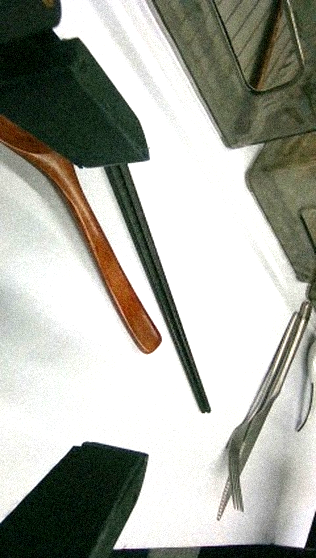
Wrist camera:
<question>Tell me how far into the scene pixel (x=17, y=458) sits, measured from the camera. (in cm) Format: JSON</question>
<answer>{"answer_cm": 13.9}</answer>
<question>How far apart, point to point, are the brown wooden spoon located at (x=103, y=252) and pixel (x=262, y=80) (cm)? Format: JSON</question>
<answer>{"answer_cm": 18.1}</answer>
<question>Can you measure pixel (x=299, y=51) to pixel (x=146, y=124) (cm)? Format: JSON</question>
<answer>{"answer_cm": 7.9}</answer>
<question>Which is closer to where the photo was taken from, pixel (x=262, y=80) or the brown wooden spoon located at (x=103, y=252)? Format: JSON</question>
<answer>{"answer": "brown wooden spoon located at (x=103, y=252)"}</answer>
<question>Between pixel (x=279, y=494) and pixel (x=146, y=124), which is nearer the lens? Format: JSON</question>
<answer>{"answer": "pixel (x=146, y=124)"}</answer>
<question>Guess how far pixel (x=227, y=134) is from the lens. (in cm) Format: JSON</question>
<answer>{"answer_cm": 19.3}</answer>
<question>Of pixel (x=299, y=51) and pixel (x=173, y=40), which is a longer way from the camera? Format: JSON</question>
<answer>{"answer": "pixel (x=173, y=40)"}</answer>
